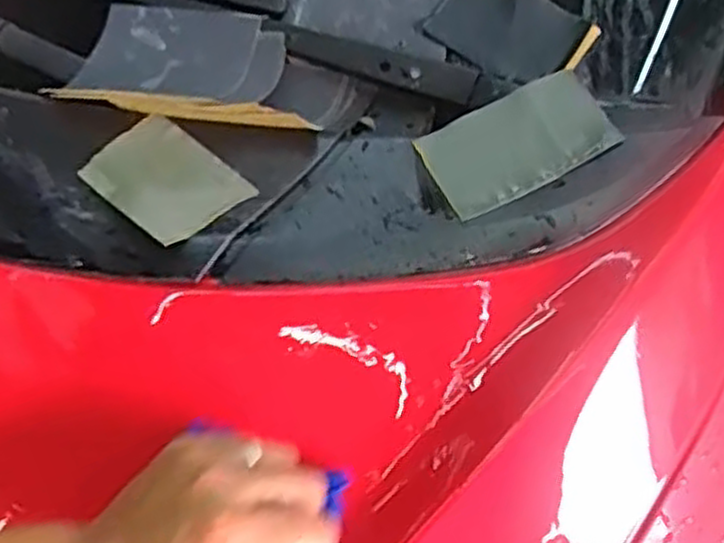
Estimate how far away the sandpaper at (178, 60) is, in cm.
58.9
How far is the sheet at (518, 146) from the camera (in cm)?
50.9
